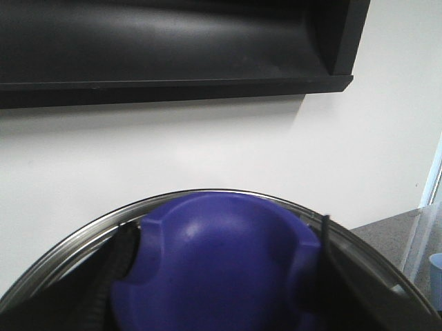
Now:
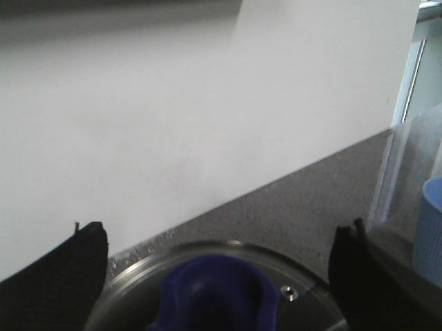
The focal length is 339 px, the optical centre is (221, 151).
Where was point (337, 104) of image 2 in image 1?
[371, 183]
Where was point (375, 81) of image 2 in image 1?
[406, 166]
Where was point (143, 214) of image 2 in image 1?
hidden
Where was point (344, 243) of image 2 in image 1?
on the gripper
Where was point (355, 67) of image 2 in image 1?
[389, 153]
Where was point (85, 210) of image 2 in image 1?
hidden
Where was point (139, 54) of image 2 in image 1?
[223, 133]
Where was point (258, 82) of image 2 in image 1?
[307, 159]
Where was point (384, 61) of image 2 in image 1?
[415, 151]
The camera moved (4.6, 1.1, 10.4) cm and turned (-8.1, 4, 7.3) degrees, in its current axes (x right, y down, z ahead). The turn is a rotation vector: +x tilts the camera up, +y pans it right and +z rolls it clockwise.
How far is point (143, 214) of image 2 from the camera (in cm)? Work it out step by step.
Match in image 1: hidden, so can't triangulate
Depth by eye ≈ 41.4 cm
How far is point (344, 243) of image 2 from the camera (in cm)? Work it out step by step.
Match in image 1: it moves with the camera, so can't triangulate
Depth by eye ≈ 10.5 cm
